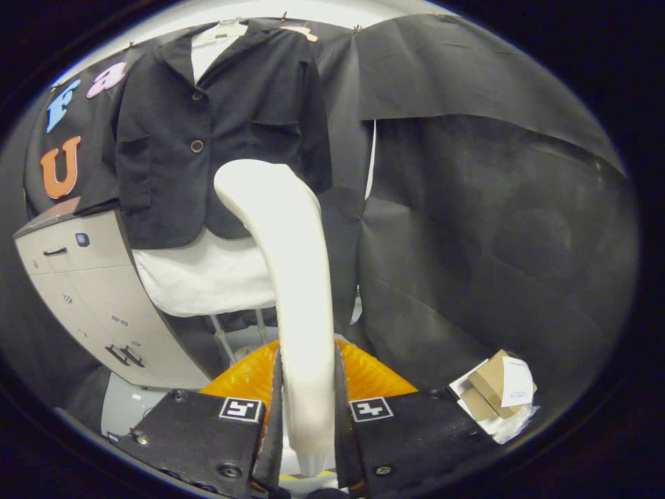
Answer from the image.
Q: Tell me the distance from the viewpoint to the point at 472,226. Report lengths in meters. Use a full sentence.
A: In camera coordinates, the point at 472,226 has a depth of 0.592 m.
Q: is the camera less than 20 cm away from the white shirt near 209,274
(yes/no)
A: no
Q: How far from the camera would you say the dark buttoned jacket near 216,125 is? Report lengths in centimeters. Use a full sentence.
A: From the viewpoint of this photo, the dark buttoned jacket near 216,125 is 29.8 cm away.
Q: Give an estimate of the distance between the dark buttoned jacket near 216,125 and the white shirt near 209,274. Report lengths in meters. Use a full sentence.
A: The direct distance between the dark buttoned jacket near 216,125 and the white shirt near 209,274 works out to 0.328 m.
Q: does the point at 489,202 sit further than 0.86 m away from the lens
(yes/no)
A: no
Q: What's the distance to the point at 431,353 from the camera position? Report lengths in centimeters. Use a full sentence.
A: In camera coordinates, the point at 431,353 has a depth of 83.1 cm.
